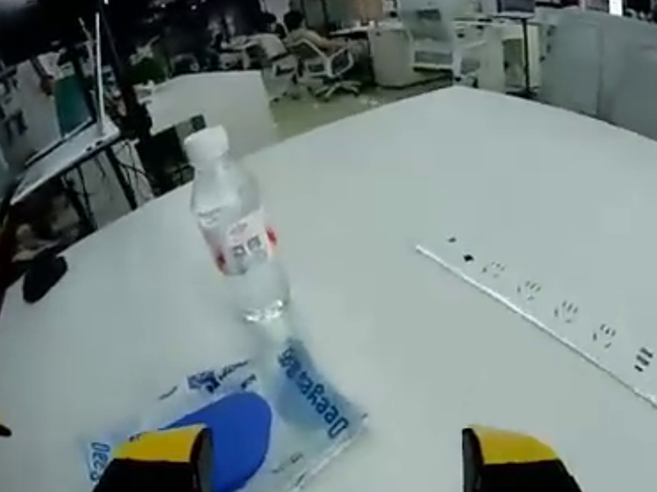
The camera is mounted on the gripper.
The range from the camera to the spot at pixel (x=224, y=167) is 0.271 meters.
Straight-line distance, the spot at pixel (x=312, y=9) to the spot at pixel (x=224, y=253): 5.787 meters.
Along the camera's viewing axis, the spot at pixel (x=312, y=9) is 4.834 meters out.
The estimated distance from the spot at pixel (x=556, y=347) to the spot at pixel (x=224, y=167) is 0.300 meters.
From where the picture was taken, the spot at pixel (x=556, y=347) is about 0.257 meters away.
The spot at pixel (x=224, y=253) sits 0.289 meters from the camera.
